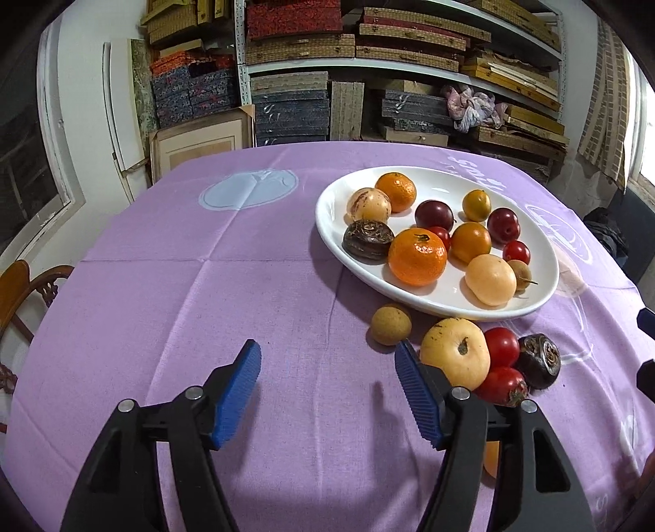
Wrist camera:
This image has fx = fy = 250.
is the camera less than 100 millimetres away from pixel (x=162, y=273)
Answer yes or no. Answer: no
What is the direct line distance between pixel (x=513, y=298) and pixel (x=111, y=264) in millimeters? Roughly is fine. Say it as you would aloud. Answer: four hundred forty-six millimetres
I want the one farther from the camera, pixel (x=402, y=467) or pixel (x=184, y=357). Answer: pixel (x=184, y=357)
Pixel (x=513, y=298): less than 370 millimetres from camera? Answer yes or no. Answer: yes
